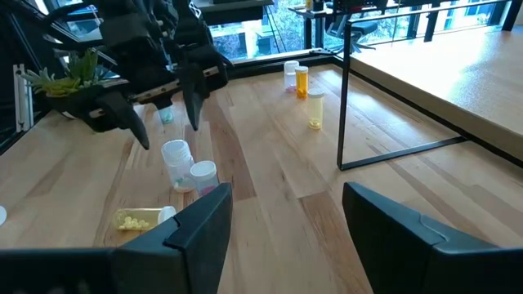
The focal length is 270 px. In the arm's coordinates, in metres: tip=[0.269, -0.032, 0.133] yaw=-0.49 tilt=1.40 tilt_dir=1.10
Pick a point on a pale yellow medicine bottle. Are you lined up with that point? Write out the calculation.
Pale yellow medicine bottle: at (315, 102)
Spot straight below the gripper: below the picture
Error right in the picture ≈ 0.057 m
Error up in the picture ≈ 0.322 m
Picture right, in the arm's axes = (cos(yaw), sin(yaw)) = (cos(-0.49), sin(-0.49)) = (0.882, -0.471)
Picture up, in the arm's axes = (-sin(yaw), cos(yaw)) = (0.471, 0.882)
Move = error right × picture right + error up × picture up = 0.057 × (0.882, -0.471) + 0.322 × (0.471, 0.882) = (0.202, 0.257) m
Goal = tip + move = (0.269, -0.032) + (0.202, 0.257) = (0.471, 0.225) m
Distance to move = √(0.202² + 0.257²) = 0.327 m
Lined up (within 0.02 m)? 0.327 ≥ 0.02, so no
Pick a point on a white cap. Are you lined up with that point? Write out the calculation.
White cap: at (204, 167)
Spot straight below the gripper: below the picture
Error right in the picture ≈ -0.083 m
Error up in the picture ≈ 0.141 m
Picture right, in the arm's axes = (cos(yaw), sin(yaw)) = (cos(-0.49), sin(-0.49)) = (0.882, -0.471)
Picture up, in the arm's axes = (-sin(yaw), cos(yaw)) = (0.471, 0.882)
Move = error right × picture right + error up × picture up = -0.083 × (0.882, -0.471) + 0.141 × (0.471, 0.882) = (-0.007, 0.163) m
Goal = tip + move = (0.269, -0.032) + (-0.007, 0.163) = (0.262, 0.131) m
Distance to move = √((-0.007)² + 0.163²) = 0.163 m
Lined up (within 0.02 m)? 0.163 ≥ 0.02, so no
